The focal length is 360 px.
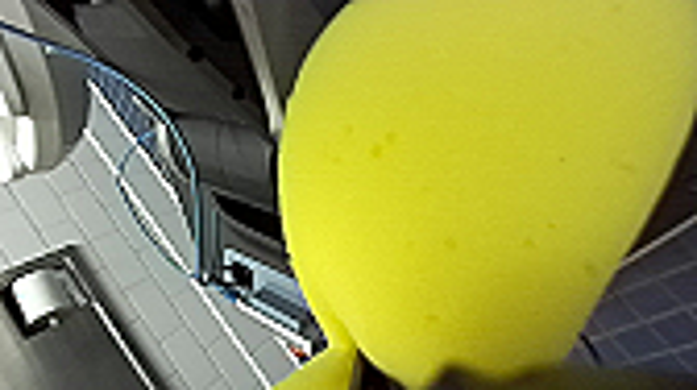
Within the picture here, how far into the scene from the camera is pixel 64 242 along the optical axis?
39.16 inches

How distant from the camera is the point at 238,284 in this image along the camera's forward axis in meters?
0.445

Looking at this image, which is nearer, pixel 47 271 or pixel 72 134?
pixel 72 134

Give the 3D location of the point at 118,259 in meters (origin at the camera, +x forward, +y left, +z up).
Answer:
(1.030, 0.629, -0.175)

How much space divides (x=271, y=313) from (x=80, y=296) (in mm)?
828

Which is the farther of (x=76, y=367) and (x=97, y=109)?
(x=97, y=109)

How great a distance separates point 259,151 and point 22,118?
1.379ft

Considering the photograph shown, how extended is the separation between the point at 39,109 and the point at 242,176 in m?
0.386

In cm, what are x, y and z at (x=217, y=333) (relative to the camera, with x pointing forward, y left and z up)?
(103.6, 34.6, -39.0)

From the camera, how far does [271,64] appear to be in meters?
0.201

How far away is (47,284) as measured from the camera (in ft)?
2.973

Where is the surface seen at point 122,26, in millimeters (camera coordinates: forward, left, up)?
(198, 119, 94)

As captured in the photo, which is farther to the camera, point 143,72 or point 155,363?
point 155,363

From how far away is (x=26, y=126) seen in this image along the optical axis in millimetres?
474

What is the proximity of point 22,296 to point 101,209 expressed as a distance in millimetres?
297

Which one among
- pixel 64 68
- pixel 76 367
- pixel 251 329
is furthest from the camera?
pixel 251 329

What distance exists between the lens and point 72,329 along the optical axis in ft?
2.948

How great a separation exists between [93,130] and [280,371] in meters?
0.976

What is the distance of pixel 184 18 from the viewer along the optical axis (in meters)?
0.183

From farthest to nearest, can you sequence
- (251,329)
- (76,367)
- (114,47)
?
(251,329), (76,367), (114,47)

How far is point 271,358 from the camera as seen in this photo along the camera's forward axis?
41.86 inches

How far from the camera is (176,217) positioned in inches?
45.48

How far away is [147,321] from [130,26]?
98.5 centimetres
